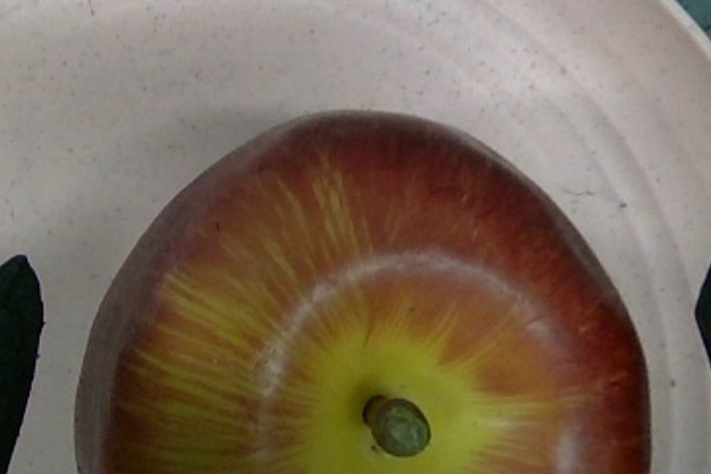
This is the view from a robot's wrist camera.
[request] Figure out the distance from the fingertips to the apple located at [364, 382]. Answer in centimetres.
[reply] 1.6 cm.
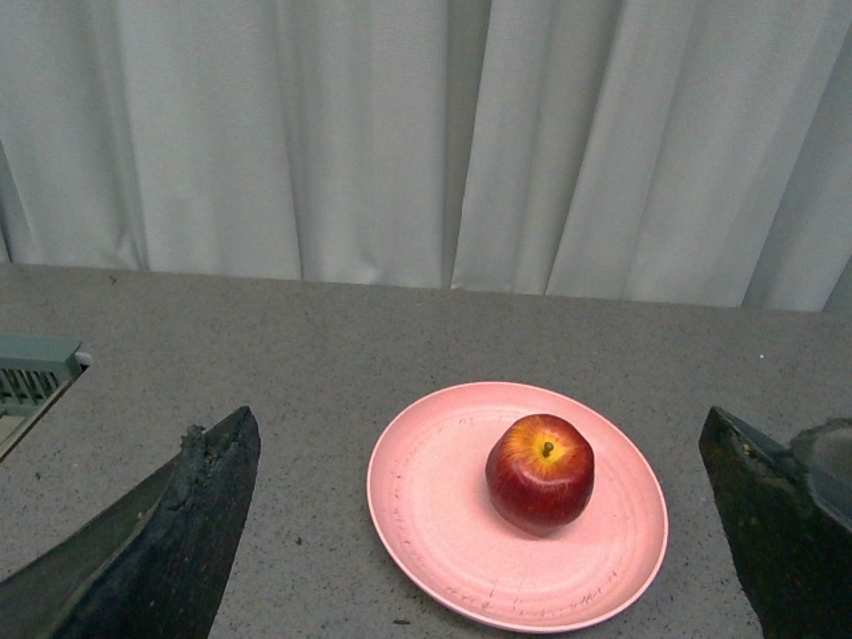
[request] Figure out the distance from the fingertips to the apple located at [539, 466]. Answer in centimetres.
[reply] 28.4 cm.
